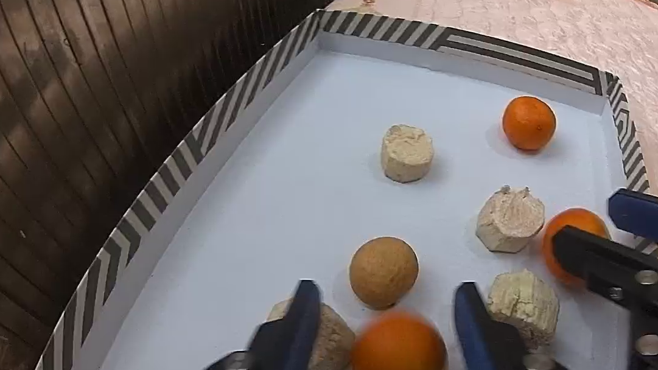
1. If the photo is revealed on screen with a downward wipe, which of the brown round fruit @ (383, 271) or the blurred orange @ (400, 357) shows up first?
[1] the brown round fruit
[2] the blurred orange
1
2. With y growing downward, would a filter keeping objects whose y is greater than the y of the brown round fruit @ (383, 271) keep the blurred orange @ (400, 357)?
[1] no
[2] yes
2
